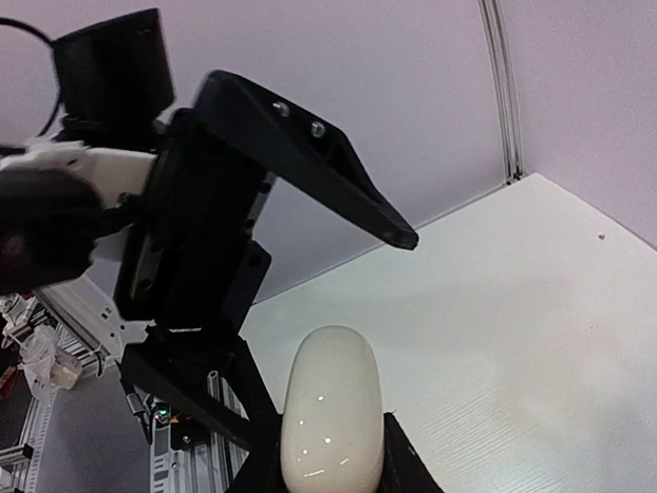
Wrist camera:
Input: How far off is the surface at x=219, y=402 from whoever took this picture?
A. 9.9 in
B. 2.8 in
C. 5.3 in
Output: C. 5.3 in
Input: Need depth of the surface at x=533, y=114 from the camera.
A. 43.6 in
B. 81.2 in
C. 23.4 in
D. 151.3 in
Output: C. 23.4 in
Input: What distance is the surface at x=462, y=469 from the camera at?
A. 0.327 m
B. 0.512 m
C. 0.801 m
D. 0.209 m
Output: A. 0.327 m
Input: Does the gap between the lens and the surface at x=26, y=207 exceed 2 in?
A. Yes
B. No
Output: A. Yes
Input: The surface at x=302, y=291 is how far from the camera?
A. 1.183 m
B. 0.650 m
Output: B. 0.650 m
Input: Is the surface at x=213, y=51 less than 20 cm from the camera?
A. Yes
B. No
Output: B. No
